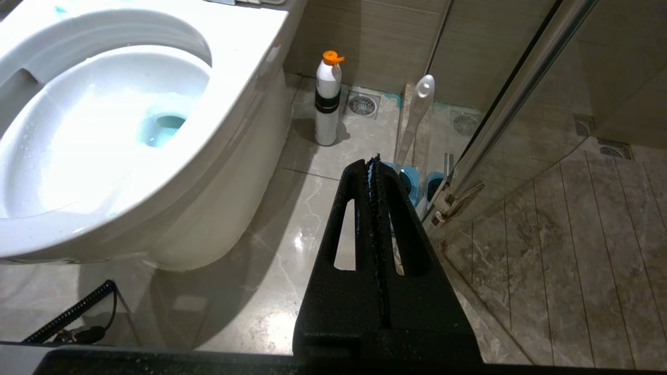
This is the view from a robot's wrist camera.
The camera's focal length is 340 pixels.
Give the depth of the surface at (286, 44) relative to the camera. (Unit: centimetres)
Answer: about 58 centimetres
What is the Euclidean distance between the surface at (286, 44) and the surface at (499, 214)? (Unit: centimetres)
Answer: about 62 centimetres
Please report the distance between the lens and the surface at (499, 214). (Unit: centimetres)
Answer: about 82 centimetres
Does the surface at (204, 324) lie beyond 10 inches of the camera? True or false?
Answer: true
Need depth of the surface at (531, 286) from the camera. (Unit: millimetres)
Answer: about 722 millimetres
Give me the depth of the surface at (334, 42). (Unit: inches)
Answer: about 37 inches
